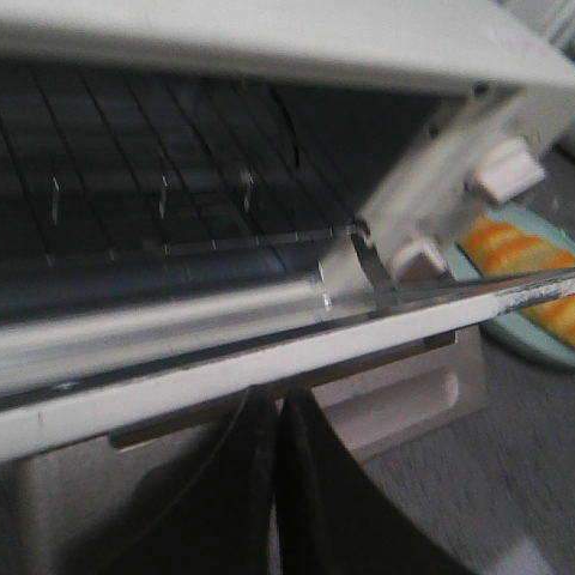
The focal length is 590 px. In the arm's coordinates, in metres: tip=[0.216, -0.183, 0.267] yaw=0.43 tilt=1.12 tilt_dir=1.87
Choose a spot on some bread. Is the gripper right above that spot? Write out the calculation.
Bread: at (498, 248)
Spot straight below the gripper: below the image
Error right in the image ≈ 0.261 m
Error up in the image ≈ 0.305 m
Image right, in the arm's axes = (cos(yaw), sin(yaw)) = (cos(0.43), sin(0.43)) = (0.909, 0.417)
Image up, in the arm's axes = (-sin(yaw), cos(yaw)) = (-0.417, 0.909)
Move = error right * image right + error up * image up = 0.261 * (0.909, 0.417) + 0.305 * (-0.417, 0.909) = (0.110, 0.386) m
Goal = tip + move = (0.216, -0.183) + (0.110, 0.386) = (0.326, 0.203) m
Distance to move = sqrt(0.110^2 + 0.386^2) = 0.401 m
Lined up (within 0.02 m)? 0.401 >= 0.02, so no
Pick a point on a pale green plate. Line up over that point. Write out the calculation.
Pale green plate: at (512, 330)
Spot straight below the gripper: below the image
Error right in the image ≈ 0.243 m
Error up in the image ≈ 0.211 m
Image right, in the arm's axes = (cos(yaw), sin(yaw)) = (cos(0.43), sin(0.43)) = (0.909, 0.417)
Image up, in the arm's axes = (-sin(yaw), cos(yaw)) = (-0.417, 0.909)
Move = error right * image right + error up * image up = 0.243 * (0.909, 0.417) + 0.211 * (-0.417, 0.909) = (0.133, 0.293) m
Goal = tip + move = (0.216, -0.183) + (0.133, 0.293) = (0.349, 0.110) m
Distance to move = sqrt(0.133^2 + 0.293^2) = 0.322 m
Already lined up (within 0.02 m)? 0.322 >= 0.02, so no
